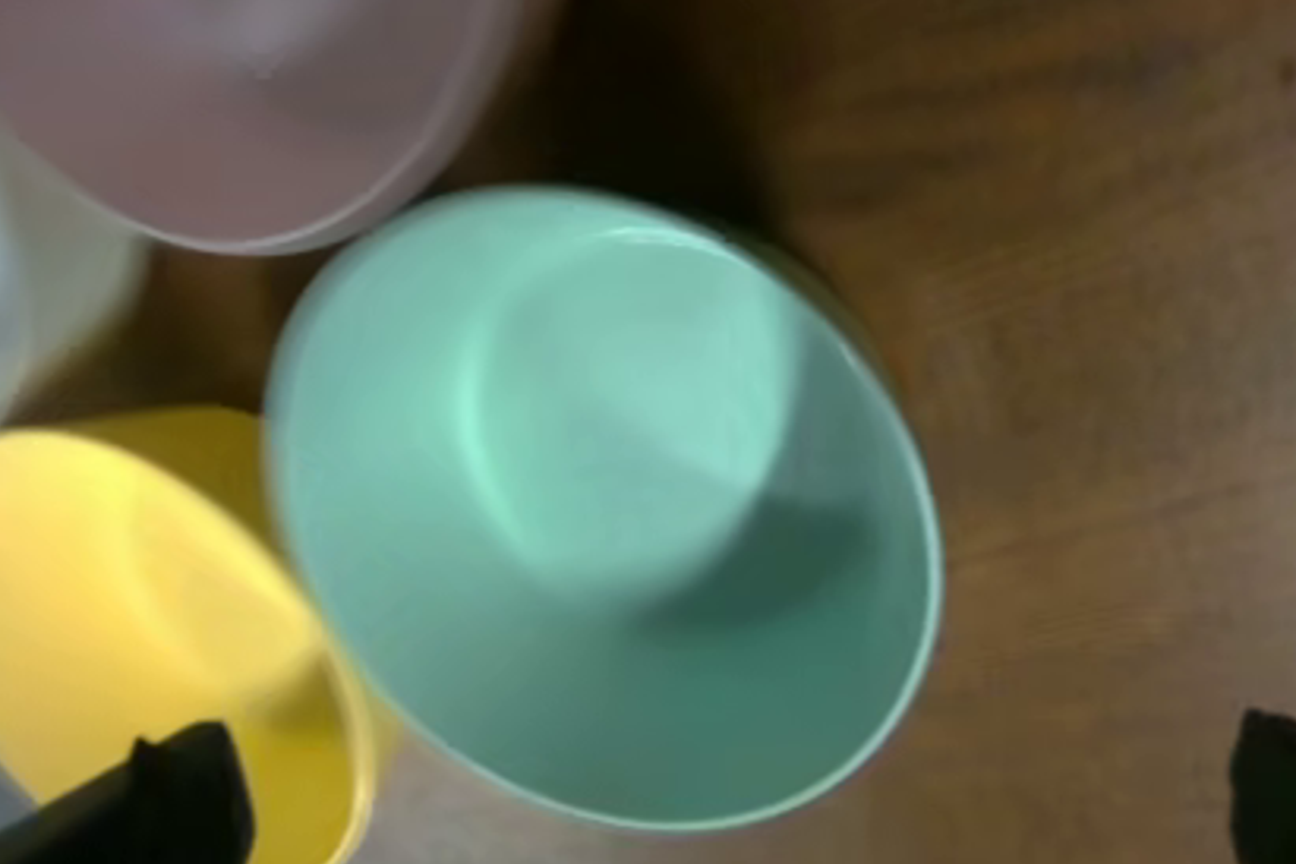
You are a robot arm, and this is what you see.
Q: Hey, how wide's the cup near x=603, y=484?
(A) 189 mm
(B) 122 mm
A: B
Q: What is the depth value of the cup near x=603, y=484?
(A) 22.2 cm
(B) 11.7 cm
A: A
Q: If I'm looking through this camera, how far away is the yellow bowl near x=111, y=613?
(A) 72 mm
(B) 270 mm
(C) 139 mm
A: B
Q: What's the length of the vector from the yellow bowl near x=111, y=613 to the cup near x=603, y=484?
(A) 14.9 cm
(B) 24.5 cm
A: A
